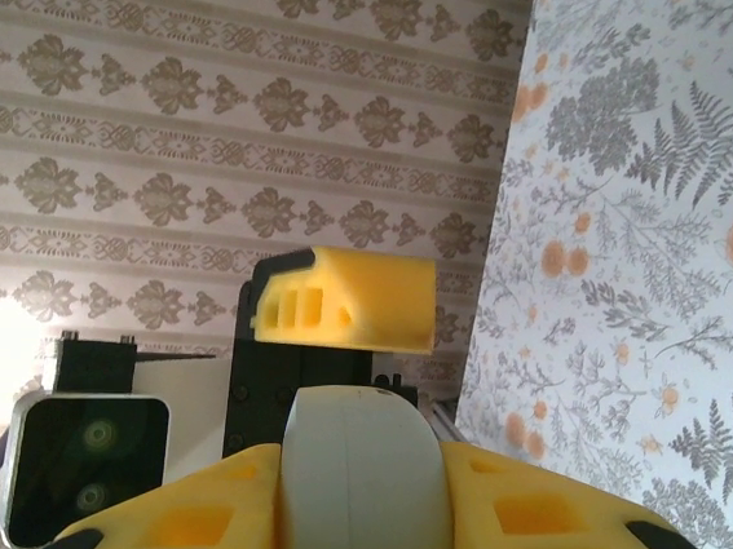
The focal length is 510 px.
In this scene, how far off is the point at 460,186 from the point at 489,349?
0.241 metres

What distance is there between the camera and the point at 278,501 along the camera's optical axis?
7.4 centimetres

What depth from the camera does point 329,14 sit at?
0.650 m

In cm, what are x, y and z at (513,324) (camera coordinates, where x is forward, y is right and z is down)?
(61.0, 17.7, 6.1)

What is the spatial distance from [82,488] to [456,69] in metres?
0.694

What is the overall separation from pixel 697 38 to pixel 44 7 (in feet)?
2.193

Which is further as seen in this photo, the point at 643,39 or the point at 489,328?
the point at 489,328

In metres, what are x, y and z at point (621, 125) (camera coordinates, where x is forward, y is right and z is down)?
(0.470, 0.236, -0.138)

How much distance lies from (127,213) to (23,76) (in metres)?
0.192

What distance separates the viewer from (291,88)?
0.658 metres

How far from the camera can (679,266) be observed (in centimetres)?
39.6

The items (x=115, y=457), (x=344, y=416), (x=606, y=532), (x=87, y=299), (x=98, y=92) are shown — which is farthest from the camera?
(x=87, y=299)

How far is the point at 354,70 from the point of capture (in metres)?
0.673

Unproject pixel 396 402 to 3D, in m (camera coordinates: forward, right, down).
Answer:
(0.092, 0.005, 0.023)

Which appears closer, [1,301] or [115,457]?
[115,457]

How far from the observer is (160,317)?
0.678 metres

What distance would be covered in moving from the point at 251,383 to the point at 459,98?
0.635 meters

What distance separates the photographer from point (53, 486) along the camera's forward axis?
0.138 metres

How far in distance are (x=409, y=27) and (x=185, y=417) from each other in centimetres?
64.6

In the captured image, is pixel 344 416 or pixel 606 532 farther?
pixel 344 416

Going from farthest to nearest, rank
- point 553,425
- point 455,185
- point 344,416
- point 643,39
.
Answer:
point 455,185
point 553,425
point 643,39
point 344,416

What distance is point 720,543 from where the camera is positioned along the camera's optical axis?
0.345 metres

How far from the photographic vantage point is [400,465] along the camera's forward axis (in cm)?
7.6
